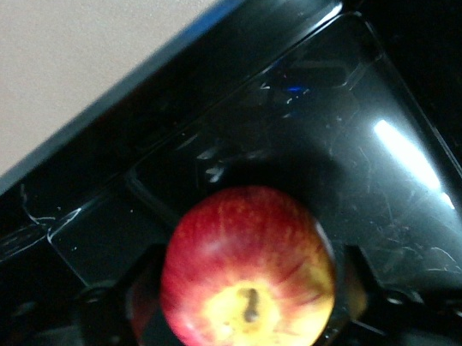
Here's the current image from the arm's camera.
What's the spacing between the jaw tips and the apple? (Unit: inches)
1.8 inches
